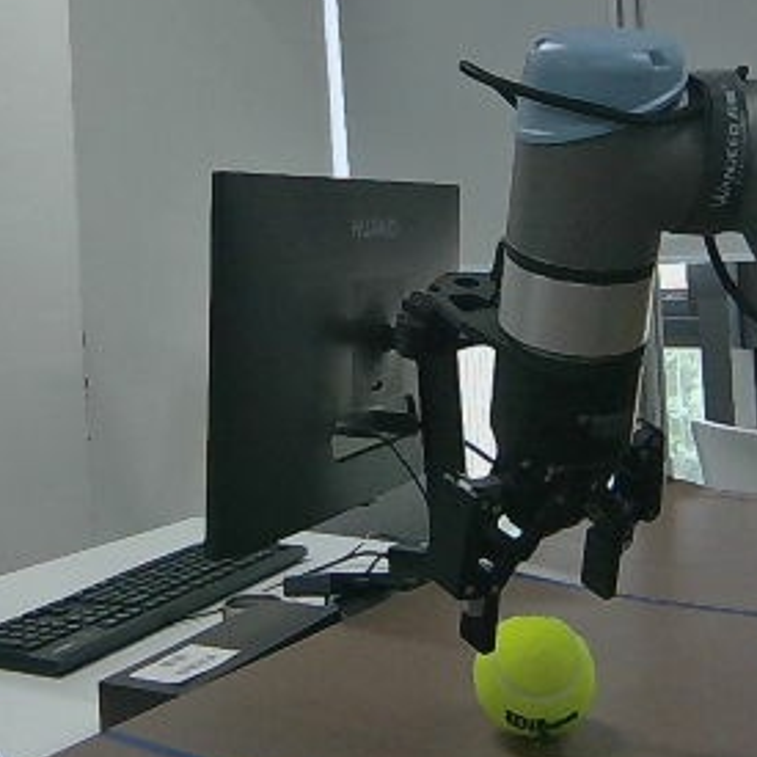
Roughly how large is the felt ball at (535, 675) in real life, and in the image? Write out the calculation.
Actual span ≈ 6.3 cm
Opposite edges: (535, 617), (535, 736)
Apparent span = 736 - 617 = 119 px
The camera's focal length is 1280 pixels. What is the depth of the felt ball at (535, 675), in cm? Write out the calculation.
Distance = focal length × actual span / apparent span = 1280 × 6.3 / 119 = 67.8 cm
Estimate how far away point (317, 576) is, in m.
1.272
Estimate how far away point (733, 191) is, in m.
0.586
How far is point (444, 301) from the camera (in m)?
0.691
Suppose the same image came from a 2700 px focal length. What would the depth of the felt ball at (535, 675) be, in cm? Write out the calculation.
Distance = focal length × actual span / apparent span = 2700 × 6.3 / 119 = 142.9 cm
